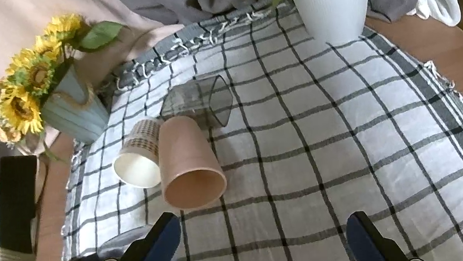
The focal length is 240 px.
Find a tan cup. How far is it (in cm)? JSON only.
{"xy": [205, 180], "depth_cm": 28.8}
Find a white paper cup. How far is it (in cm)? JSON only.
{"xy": [136, 164], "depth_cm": 29.2}
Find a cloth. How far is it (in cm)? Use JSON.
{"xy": [330, 132], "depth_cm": 28.9}
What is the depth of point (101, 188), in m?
0.361
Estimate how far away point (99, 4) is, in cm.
36.9
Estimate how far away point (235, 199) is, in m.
0.280
